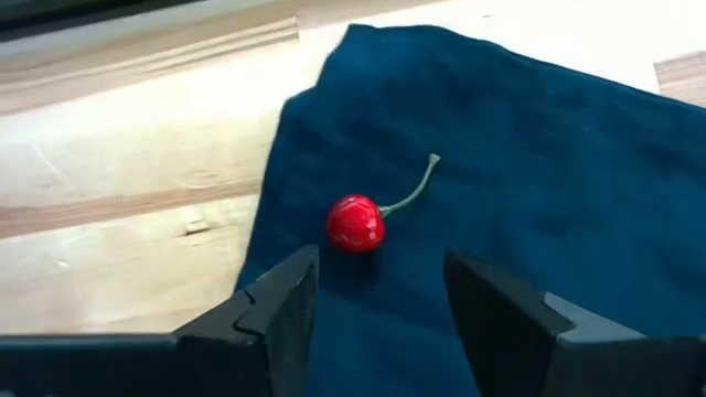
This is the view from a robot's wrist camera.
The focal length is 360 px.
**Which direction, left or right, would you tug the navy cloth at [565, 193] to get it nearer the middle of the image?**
left

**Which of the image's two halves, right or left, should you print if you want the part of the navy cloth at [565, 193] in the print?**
right

